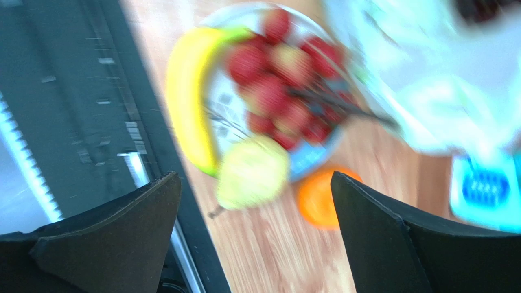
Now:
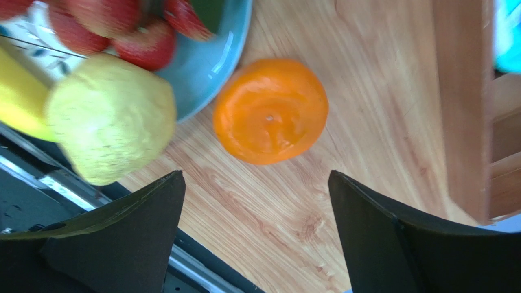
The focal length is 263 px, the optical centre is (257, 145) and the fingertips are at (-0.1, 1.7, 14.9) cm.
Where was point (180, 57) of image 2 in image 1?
[295, 150]
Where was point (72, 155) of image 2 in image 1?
[234, 183]
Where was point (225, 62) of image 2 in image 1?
[315, 161]
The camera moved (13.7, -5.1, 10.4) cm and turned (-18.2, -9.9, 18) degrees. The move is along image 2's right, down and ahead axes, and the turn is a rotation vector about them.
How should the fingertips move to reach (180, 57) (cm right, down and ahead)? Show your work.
Match in image 1: (295, 150)
Lens distortion: small
With the camera's turn undone = (295, 150) rotated by (18.2, 9.9, -18) degrees = (332, 42)
Disparity in x = 332 − 180 = 152 px
Pixels from centre = 332 − 257 = 75 px
Depth = (focal length × move right − pixels from centre × move ahead) ÷ disparity = (263 × 13.7 − 75 × 10.4) ÷ 152 = (3603.1 − 780) ÷ 152 = 2823.1 ÷ 152 = 18.6 cm
Right of the camera = (x − centre x) × depth ÷ focal length = (180 − 257) × 18.6 ÷ 263 = -5.4 cm
Down from the camera = (y − centre y) × depth ÷ focal length = (57 − 145) × 18.6 ÷ 263 = -6.2 cm
Offset = (right, down, depth) − fingertips = (-5.4, -6.2, 18.6) − (-0.1, 1.7, 14.9) = (-5.3, -7.9, 3.7) cm
Between the fingers? no
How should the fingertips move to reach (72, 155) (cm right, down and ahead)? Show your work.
Match in image 1: (234, 183)
Lens distortion: small
With the camera's turn undone = (234, 183) rotated by (18.2, 9.9, -18) degrees = (279, 98)
Disparity in x = 279 − 72 = 207 px
Pixels from centre = 279 − 257 = 22 px
Depth = (focal length × move right − pixels from centre × move ahead) ÷ disparity = (263 × 13.7 − 22 × 10.4) ÷ 207 = (3603.1 − 228.8) ÷ 207 = 3374.3 ÷ 207 = 16.3 cm
Right of the camera = (x − centre x) × depth ÷ focal length = (72 − 257) × 16.3 ÷ 263 = -11.5 cm
Down from the camera = (y − centre y) × depth ÷ focal length = (155 − 145) × 16.3 ÷ 263 = 0.6 cm
Offset = (right, down, depth) − fingertips = (-11.5, 0.6, 16.3) − (-0.1, 1.7, 14.9) = (-11.4, -1.1, 1.4) cm
Between the fingers? no
